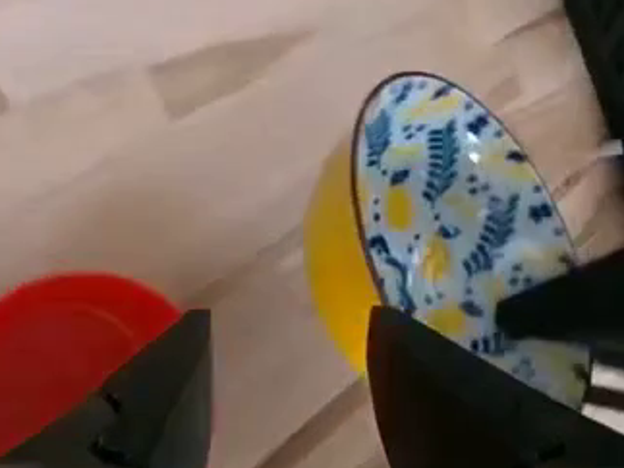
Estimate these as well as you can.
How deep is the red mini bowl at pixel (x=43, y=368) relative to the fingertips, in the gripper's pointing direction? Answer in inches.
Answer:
About 5.9 in along the axis.
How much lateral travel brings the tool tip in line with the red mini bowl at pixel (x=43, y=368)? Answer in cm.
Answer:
10.0 cm left.
